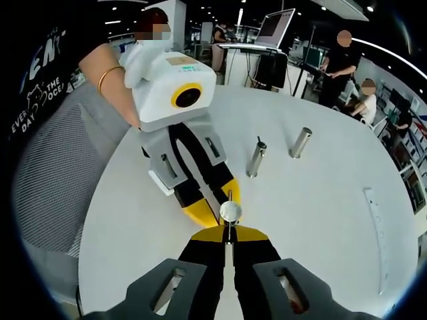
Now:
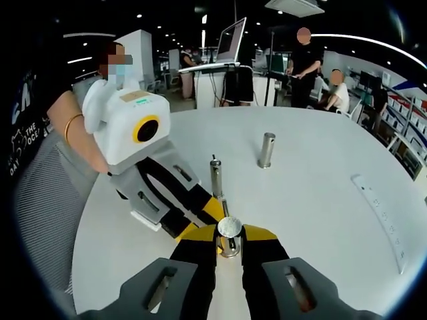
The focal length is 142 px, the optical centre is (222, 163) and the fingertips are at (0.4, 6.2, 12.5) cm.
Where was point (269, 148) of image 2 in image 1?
[303, 141]
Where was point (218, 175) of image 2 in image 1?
[262, 157]
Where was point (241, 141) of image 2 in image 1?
[275, 128]
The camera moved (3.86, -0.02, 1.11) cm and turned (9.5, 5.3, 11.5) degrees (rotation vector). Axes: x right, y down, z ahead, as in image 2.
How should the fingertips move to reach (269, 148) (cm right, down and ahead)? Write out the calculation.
Same point in image 1: (303, 141)
Lens distortion: too large to triangulate
Estimated depth ≈ 22.8 cm
Right of the camera ≈ 7.9 cm
Down from the camera ≈ -2.5 cm
Offset = (right, down, depth) - fingertips = (7.9, -2.5, 22.8) - (0.4, 6.2, 12.5) = (7.5, -8.7, 10.3) cm
If I closed now, would that point be between the fingertips? no
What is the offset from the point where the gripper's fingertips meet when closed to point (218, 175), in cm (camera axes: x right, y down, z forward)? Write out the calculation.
Same point in image 1: (262, 157)
Lens distortion: small
Without the rotation = (262, 157) rotated by (-9.5, -5.3, -11.5) degrees = (249, 174)
Disparity in x = 249 - 218 = 31 px
Pixels from centre = 249 - 222 = 27 px
Depth = (focal length * move right - pixels from centre * move ahead) / disparity = (142 * 3.86 - 27 * 1.11) / 31 = (548.12 - 29.97) / 31 = 518.15 / 31 = 16.7 cm
Right of the camera = (x - centre x) * depth / focal length = (218 - 222) * 16.7 / 142 = -0.5 cm
Down from the camera = (y - centre y) * depth / focal length = (175 - 163) * 16.7 / 142 = 1.4 cm
Offset = (right, down, depth) - fingertips = (-0.5, 1.4, 16.7) - (0.4, 6.2, 12.5) = (-0.9, -4.8, 4.2) cm
If I closed now, would that point be between the fingertips? no
